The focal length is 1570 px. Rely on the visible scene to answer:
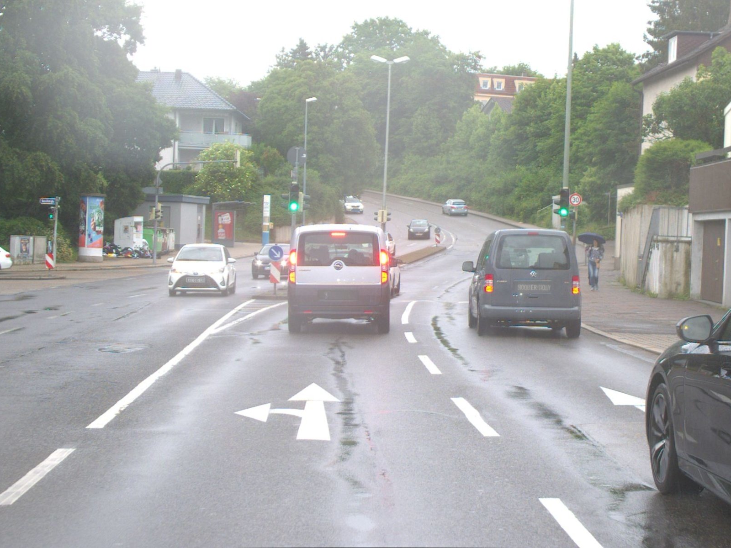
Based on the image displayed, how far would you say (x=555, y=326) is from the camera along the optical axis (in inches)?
1033

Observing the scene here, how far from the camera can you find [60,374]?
58.7 feet

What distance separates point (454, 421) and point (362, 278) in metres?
12.7

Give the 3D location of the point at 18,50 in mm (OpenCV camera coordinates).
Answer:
(-16655, -10663, 75149)

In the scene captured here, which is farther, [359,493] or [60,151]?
[60,151]

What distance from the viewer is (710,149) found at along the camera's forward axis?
49.6 meters

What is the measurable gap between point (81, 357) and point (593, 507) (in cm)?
1209

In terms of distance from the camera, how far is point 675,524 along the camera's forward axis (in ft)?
29.1

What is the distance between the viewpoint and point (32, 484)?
9893 millimetres

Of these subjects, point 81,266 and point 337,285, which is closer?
point 337,285

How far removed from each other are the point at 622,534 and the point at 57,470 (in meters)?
4.04

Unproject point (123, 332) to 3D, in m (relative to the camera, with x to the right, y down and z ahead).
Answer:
(-3.99, 0.96, 25.75)

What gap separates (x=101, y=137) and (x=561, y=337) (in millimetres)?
53717

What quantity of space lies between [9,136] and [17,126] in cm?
101

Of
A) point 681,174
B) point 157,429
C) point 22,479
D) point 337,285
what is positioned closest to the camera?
point 22,479

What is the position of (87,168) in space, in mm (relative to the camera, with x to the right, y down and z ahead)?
(-13909, -5271, 78427)

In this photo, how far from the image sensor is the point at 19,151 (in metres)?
74.9

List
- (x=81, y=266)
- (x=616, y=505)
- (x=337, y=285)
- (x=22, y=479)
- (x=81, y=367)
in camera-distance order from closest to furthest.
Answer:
(x=616, y=505), (x=22, y=479), (x=81, y=367), (x=337, y=285), (x=81, y=266)

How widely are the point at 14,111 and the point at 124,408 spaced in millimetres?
63118

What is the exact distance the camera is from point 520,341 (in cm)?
2501

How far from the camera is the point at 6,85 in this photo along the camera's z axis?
73.5 m

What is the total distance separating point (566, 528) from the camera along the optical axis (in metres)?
8.49
